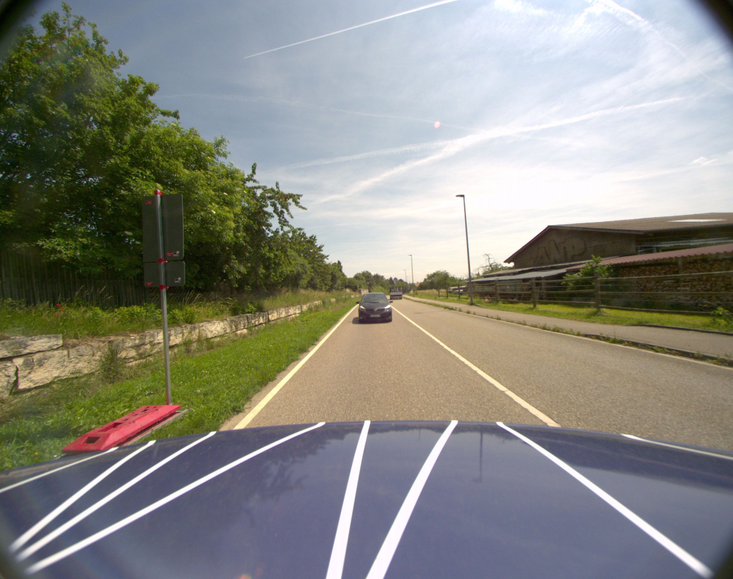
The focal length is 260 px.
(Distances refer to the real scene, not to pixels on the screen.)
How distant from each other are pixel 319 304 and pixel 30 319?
18556mm

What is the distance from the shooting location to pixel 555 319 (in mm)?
10616

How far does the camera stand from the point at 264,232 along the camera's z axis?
37.0 feet

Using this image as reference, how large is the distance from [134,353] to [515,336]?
10.1 meters

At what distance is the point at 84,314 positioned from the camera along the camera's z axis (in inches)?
235

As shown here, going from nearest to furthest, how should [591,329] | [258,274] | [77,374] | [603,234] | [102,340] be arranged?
[77,374] → [102,340] → [591,329] → [258,274] → [603,234]

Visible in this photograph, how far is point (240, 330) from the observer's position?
9.76m

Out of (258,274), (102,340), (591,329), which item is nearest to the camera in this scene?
(102,340)

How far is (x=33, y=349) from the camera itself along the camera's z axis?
12.6ft

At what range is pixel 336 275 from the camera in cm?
3995

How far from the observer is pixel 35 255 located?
574 cm

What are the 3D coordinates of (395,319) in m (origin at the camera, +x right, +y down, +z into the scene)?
(1.57, 1.53, 14.60)

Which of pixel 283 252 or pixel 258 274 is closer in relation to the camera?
pixel 258 274

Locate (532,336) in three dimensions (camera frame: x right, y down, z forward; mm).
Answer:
(5196, 1386, 8153)

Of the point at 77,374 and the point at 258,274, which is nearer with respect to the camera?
the point at 77,374

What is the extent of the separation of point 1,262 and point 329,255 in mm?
26337

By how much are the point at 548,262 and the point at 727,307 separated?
1814cm

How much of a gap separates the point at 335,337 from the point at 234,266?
4551 millimetres

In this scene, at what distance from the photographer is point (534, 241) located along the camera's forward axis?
2725 centimetres

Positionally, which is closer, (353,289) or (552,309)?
(552,309)

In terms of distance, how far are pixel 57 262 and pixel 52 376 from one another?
284cm

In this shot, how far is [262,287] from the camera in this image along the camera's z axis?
15.2 meters

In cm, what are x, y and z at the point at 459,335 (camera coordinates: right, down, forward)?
(319, 149, 895)
